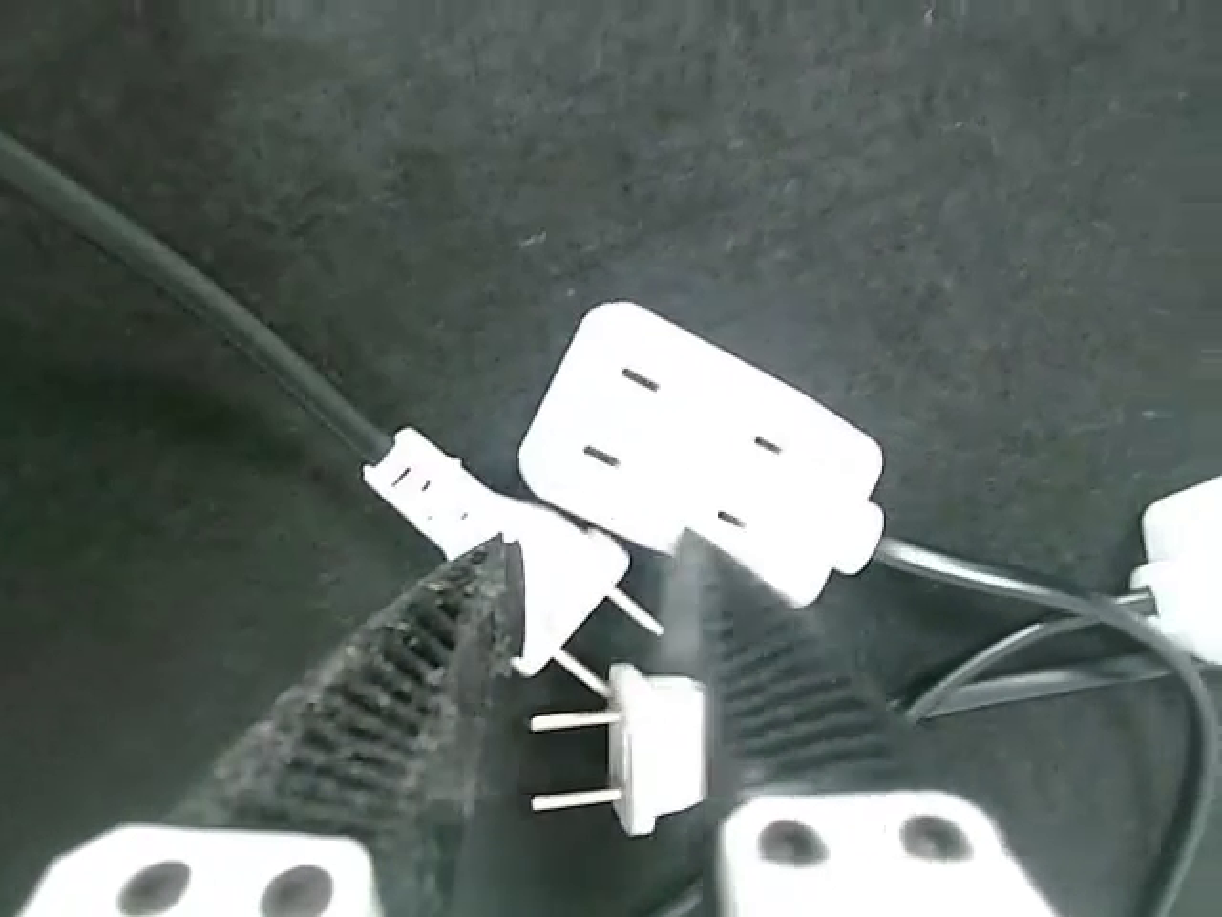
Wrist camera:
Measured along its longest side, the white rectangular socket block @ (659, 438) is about 0.054m.
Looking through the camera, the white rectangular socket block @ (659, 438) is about 0.124m away.
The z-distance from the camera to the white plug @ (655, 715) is 0.129m.
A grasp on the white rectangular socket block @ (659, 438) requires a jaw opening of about 0.029m.
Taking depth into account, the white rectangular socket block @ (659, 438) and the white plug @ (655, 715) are 0.042m apart.
